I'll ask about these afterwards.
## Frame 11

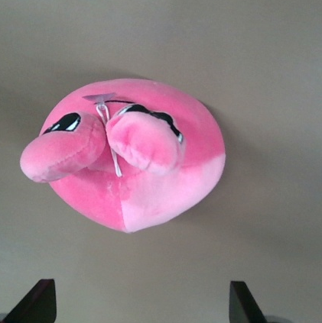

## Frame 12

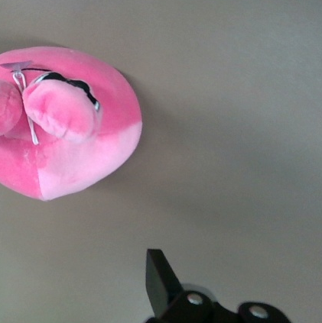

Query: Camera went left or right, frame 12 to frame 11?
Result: left
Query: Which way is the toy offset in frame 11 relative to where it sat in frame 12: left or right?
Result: right
